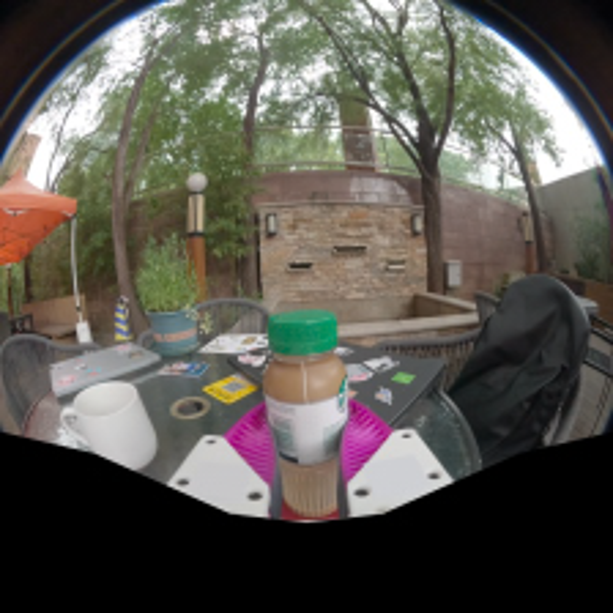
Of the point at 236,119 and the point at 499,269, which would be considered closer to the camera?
the point at 236,119

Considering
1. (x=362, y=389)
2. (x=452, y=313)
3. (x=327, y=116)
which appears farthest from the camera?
(x=327, y=116)

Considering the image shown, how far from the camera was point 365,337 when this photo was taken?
1.575 m

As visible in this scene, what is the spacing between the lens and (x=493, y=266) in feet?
11.184

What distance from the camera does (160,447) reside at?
20.3cm

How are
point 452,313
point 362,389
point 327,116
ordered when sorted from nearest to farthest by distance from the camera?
point 362,389 < point 452,313 < point 327,116

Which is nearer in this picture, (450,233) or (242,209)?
(242,209)

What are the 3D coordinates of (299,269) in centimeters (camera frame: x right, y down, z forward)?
(-9.3, -48.4, 323.0)

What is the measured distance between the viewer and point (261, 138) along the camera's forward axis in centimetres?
294.4

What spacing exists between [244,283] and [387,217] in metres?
2.212

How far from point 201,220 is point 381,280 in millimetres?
2502

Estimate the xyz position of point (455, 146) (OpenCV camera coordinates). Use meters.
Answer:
(2.740, -2.919, 2.961)

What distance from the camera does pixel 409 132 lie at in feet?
9.343

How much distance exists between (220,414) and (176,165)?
361.2 cm

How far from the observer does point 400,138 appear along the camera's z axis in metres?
2.867

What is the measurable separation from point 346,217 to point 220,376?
123.48 inches

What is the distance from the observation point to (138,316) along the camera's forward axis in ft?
9.220

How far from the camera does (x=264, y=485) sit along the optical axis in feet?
0.350

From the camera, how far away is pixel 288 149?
3033mm

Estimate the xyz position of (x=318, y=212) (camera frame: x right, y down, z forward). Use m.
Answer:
(0.169, -1.279, 3.122)

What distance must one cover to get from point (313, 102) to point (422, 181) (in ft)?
7.358

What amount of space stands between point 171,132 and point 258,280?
2.871 metres
